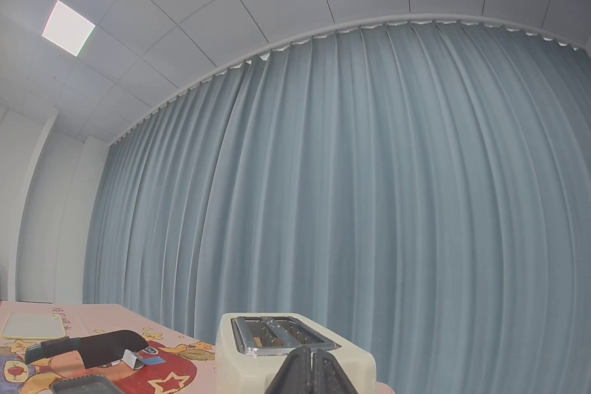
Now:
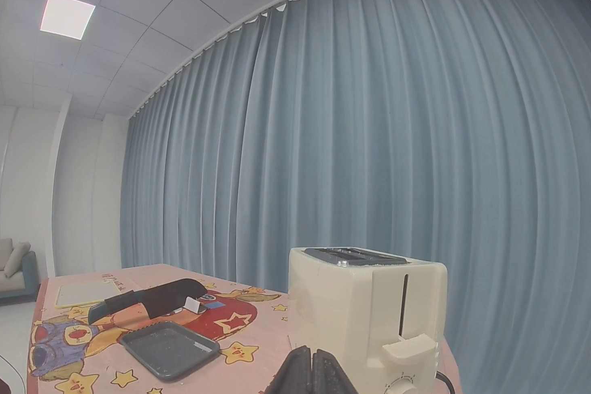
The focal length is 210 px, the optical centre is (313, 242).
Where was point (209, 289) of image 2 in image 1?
[154, 340]
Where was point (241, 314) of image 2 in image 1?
[179, 375]
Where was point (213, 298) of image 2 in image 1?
[155, 352]
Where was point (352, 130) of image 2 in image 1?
[318, 181]
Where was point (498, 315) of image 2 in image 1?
[468, 365]
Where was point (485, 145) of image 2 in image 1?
[448, 196]
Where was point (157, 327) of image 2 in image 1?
[89, 380]
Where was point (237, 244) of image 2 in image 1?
[197, 289]
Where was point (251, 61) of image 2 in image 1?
[230, 105]
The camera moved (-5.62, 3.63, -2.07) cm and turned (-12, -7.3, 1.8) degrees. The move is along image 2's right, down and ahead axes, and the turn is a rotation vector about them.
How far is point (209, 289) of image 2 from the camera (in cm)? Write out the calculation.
In image 1: (154, 340)
Lens distortion: too large to triangulate
Estimated depth: about 60.2 cm
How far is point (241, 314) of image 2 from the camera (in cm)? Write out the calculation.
In image 1: (179, 375)
Lens distortion: too large to triangulate
Estimated depth: about 43.2 cm
